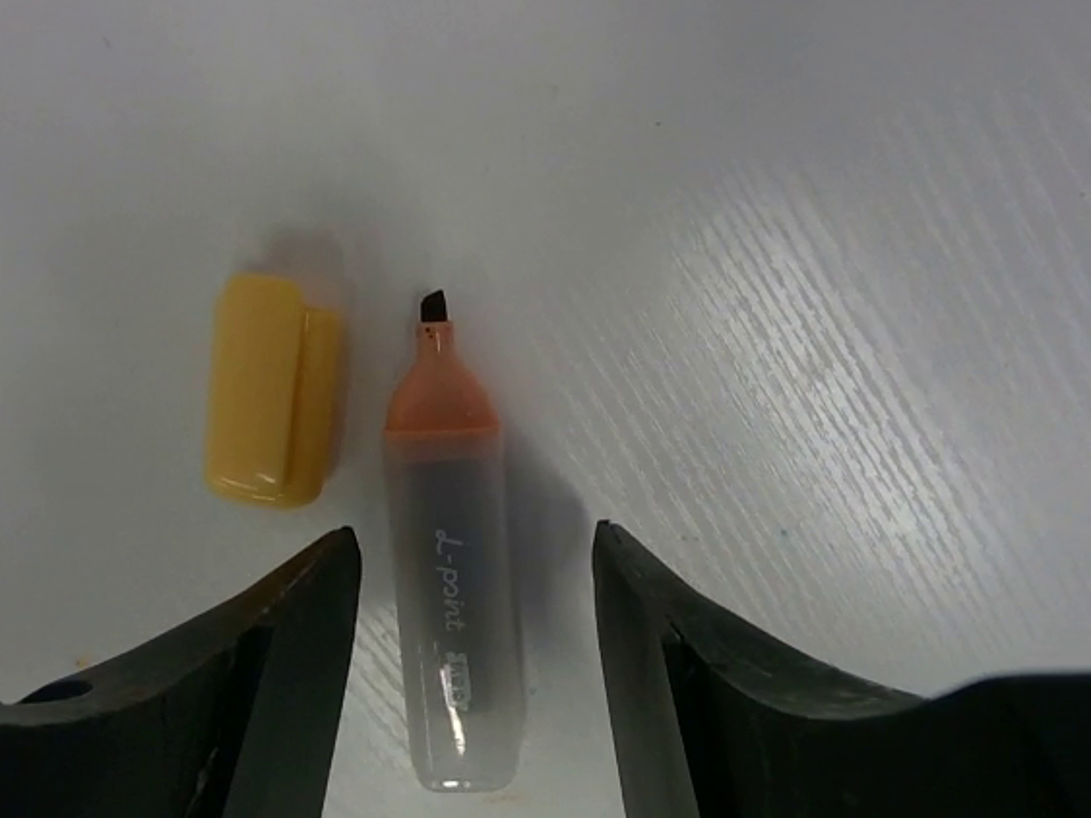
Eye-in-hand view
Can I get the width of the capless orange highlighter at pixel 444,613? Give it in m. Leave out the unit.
0.022
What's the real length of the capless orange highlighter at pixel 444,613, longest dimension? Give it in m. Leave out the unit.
0.105
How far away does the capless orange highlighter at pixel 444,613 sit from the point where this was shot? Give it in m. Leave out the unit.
0.151
